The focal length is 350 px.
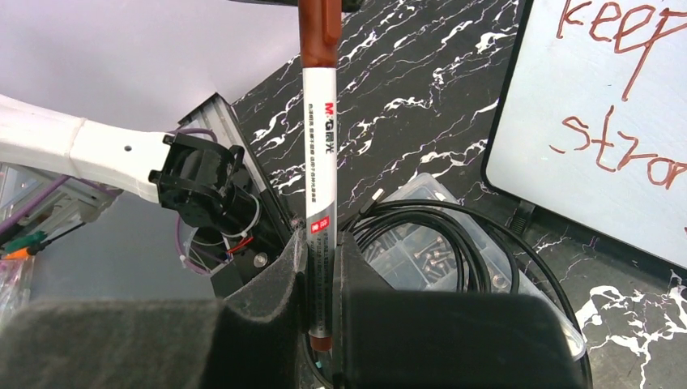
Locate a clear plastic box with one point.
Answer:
(413, 245)

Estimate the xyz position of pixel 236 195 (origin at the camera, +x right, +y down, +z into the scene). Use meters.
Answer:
(-0.130, -0.003, 0.424)

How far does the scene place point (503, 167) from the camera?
1.063 feet

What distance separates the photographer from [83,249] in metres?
0.611

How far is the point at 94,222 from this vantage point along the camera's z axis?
638 millimetres

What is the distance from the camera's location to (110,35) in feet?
1.747

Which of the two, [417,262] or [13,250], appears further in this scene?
[13,250]

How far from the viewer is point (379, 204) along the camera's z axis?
34.3 centimetres

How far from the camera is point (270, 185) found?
19.85 inches

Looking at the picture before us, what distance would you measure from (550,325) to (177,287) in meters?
0.524

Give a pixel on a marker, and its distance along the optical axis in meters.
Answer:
(322,138), 0.107 meters

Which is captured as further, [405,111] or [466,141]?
[405,111]

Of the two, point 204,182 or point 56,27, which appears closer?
point 204,182

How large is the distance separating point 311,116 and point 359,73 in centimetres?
46.7

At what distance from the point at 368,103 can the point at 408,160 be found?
0.409 feet

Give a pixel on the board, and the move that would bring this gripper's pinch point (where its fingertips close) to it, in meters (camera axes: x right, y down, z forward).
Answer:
(600,121), offset (0.197, -0.074, 0.107)

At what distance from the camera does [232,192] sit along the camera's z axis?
415mm

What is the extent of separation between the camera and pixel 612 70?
240 millimetres

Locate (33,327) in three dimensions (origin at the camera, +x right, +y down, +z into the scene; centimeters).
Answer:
(-2.8, 1.2, 3.2)

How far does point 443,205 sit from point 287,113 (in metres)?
0.335
